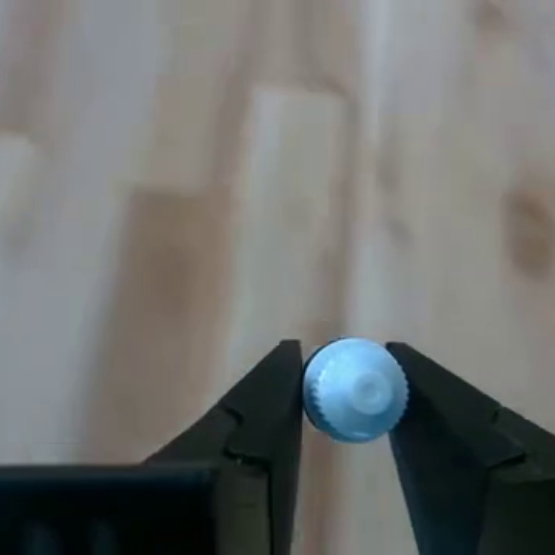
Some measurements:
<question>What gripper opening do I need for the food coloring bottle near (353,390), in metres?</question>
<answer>0.017 metres</answer>
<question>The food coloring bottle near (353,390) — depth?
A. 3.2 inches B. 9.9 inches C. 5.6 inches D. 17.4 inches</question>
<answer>A</answer>
